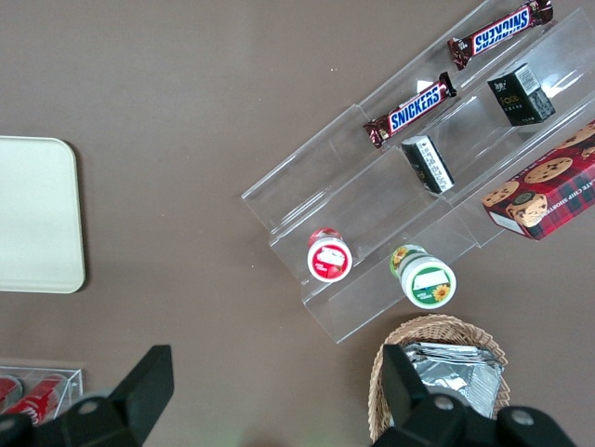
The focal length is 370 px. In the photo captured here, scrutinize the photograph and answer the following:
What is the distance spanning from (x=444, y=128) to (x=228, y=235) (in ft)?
1.262

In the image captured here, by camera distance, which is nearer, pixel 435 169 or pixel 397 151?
pixel 435 169

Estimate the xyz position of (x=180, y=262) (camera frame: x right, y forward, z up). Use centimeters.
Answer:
(-20.6, 62.0, -7.0)

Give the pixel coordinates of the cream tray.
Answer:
(38,214)

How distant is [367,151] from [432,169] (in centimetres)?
16.6

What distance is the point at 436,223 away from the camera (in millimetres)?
519

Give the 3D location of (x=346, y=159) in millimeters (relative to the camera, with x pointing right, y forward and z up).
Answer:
(69, 588, 97)

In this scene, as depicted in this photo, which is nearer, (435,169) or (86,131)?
(435,169)

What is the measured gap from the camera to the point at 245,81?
1.849 feet

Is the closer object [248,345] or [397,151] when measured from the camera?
[397,151]

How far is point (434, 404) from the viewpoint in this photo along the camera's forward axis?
99 mm

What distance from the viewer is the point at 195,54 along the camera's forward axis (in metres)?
0.555

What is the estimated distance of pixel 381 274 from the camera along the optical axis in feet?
1.858

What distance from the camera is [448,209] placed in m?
0.508

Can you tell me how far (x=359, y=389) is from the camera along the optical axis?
0.666m

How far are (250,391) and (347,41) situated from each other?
60.7 centimetres

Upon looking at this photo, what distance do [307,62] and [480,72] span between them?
0.250 m

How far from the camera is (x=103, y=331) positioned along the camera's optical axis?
64.6cm
